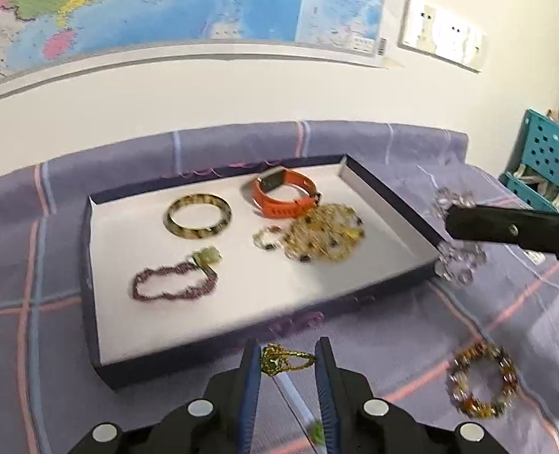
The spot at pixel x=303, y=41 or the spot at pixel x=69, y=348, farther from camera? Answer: spot at pixel x=303, y=41
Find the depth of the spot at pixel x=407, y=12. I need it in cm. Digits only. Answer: 37.7
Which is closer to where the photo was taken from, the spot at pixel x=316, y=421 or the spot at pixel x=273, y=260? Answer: spot at pixel x=316, y=421
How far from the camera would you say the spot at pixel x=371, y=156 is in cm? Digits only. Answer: 49.4
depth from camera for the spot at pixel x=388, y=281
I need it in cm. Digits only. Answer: 22.4
